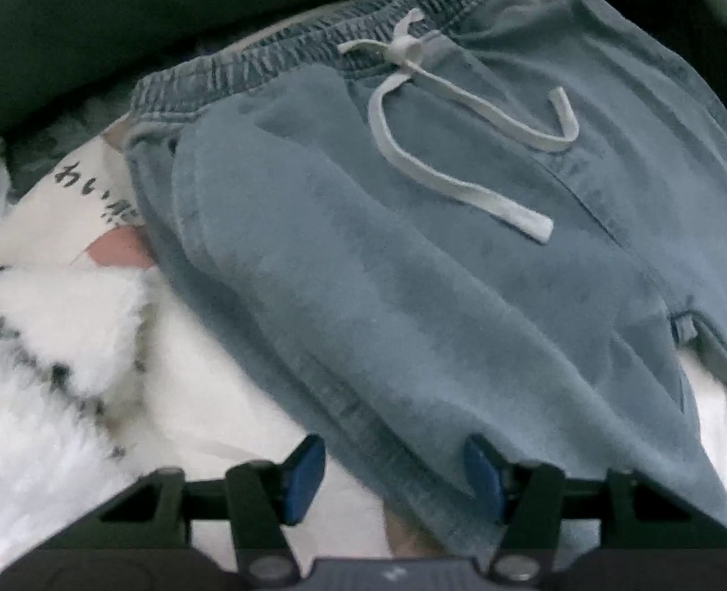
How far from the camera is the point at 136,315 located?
0.165 meters

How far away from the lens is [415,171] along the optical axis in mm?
227

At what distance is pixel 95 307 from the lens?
163mm

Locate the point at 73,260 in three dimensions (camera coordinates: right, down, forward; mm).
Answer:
(-156, -23, 185)

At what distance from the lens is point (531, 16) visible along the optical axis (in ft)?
0.852

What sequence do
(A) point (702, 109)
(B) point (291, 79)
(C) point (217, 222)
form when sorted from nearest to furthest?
(C) point (217, 222), (B) point (291, 79), (A) point (702, 109)

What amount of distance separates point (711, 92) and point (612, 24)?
13.1 cm

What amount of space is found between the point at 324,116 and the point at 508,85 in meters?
0.149

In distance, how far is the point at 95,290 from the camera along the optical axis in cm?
16.7

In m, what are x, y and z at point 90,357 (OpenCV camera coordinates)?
(-0.118, 0.023, 0.150)

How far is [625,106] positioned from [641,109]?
0.021m

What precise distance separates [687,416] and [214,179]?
303mm

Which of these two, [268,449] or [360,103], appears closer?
[268,449]

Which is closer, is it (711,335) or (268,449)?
(268,449)

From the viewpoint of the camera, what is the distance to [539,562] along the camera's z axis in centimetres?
5.2

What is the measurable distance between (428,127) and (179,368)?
0.640 ft

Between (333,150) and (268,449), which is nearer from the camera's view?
(268,449)

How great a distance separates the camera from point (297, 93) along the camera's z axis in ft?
0.673

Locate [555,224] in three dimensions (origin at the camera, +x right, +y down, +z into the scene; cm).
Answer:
(11.3, -4.4, 22.8)

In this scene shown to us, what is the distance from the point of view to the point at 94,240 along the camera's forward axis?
19.0 cm

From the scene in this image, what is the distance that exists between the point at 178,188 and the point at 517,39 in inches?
10.69

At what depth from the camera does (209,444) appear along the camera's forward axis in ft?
0.551

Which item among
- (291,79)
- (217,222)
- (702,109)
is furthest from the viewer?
(702,109)
